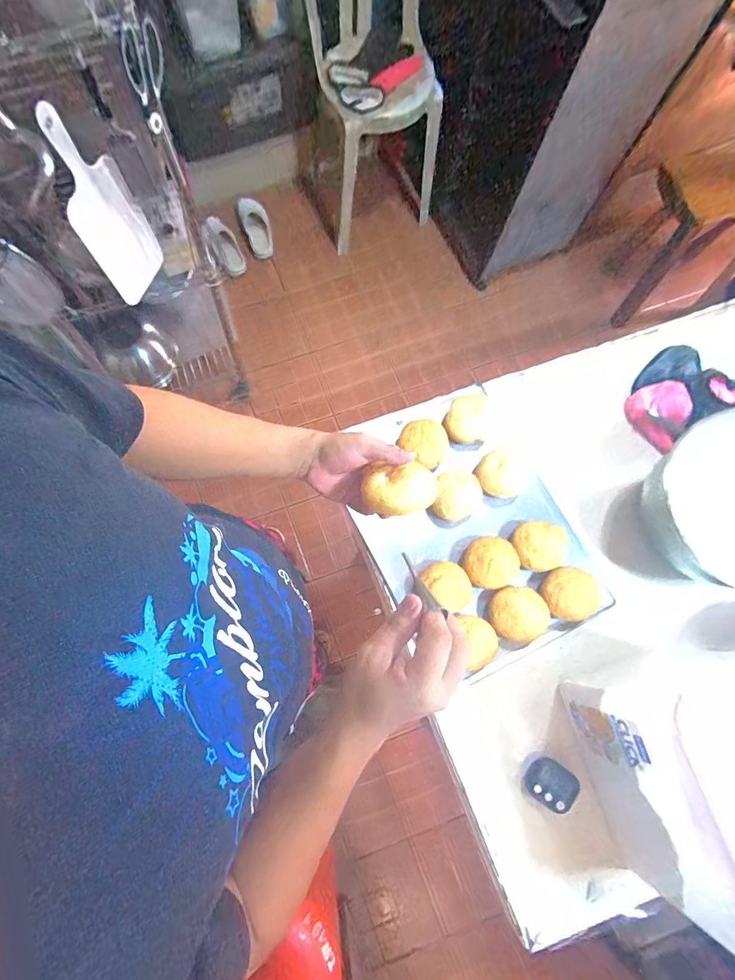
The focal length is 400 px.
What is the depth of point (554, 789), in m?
0.588
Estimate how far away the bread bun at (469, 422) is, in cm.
68.4
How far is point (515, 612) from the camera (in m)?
0.614
